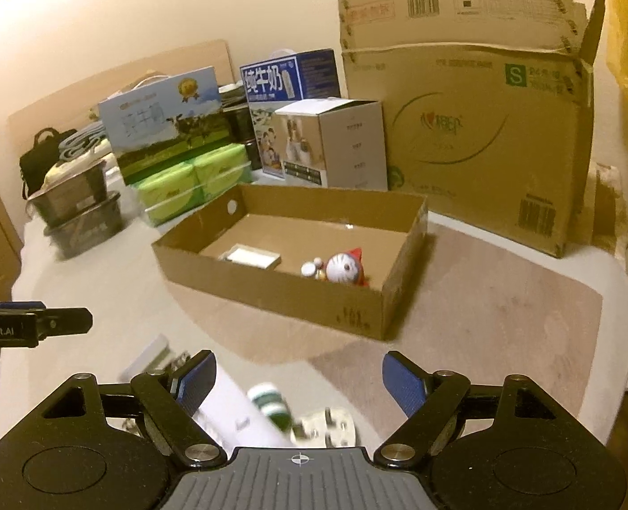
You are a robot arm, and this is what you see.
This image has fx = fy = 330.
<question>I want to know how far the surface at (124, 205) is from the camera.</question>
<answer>Around 77.4 centimeters.</answer>
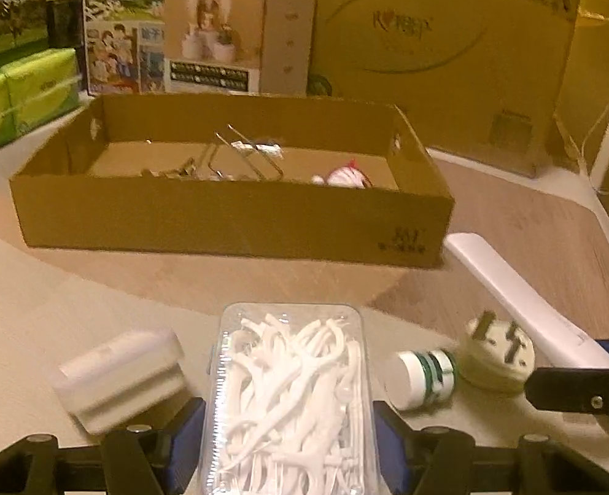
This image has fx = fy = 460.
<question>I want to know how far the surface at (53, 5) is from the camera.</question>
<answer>Around 58.4 centimeters.</answer>
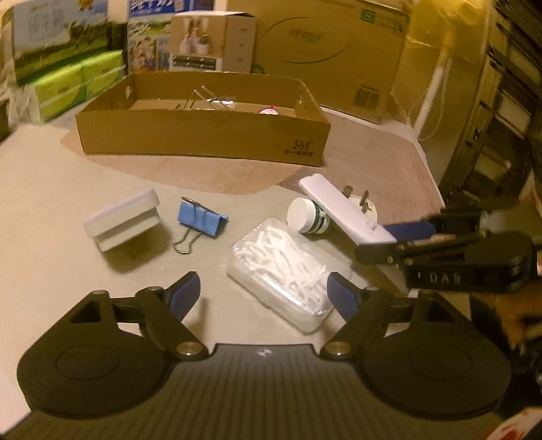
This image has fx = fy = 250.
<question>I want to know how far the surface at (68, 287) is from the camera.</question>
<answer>Around 15.8 centimeters.</answer>
